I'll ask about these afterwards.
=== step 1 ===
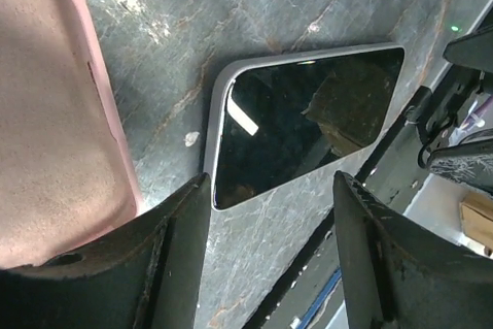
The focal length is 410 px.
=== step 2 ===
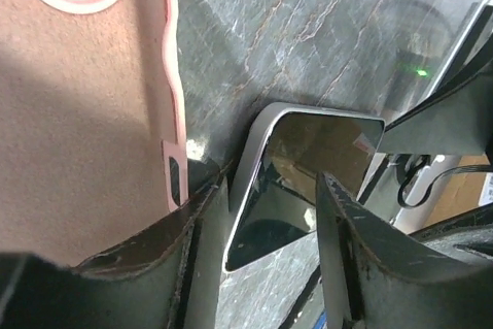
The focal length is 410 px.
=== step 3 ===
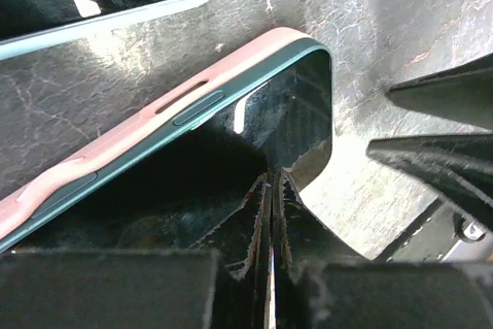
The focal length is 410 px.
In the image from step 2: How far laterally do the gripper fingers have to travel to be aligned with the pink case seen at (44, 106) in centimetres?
4.9 cm left to line up with the pink case seen at (44, 106).
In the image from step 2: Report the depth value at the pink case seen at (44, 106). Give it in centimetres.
Looks like 8.7 cm.
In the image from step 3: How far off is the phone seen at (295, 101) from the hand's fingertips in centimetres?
About 3.1 cm from the phone seen at (295, 101).
